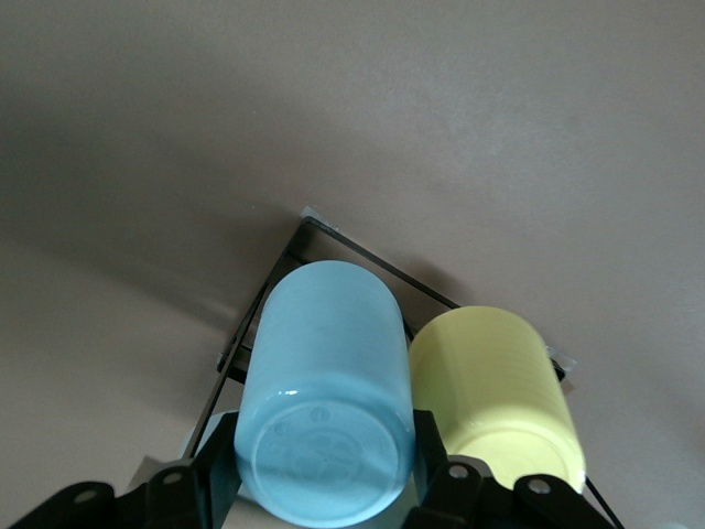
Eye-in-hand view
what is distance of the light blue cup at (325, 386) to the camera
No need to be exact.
128 mm
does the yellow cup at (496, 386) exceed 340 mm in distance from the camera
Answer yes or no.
no
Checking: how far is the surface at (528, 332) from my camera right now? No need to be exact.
234 mm
